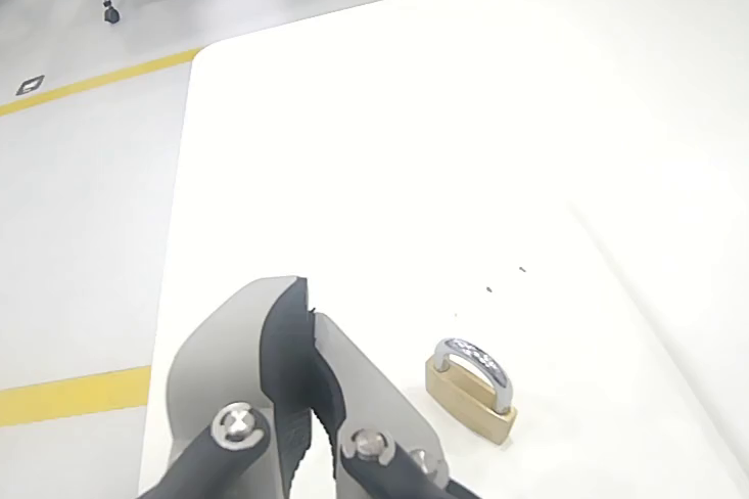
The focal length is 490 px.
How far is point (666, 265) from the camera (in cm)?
25.8
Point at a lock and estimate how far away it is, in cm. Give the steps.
Pixel: (471, 394)
Opposite edges: (428, 357), (516, 416)
Size in the image = √((516 - 428)² + (416 - 357)²) = 106 px
Physical size ≈ 4.5 cm
Depth = focal length · physical size / size in the image = 490 · 4.5 / 106 = 20.8 cm
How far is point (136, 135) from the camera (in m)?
1.656
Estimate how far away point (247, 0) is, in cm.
203.6
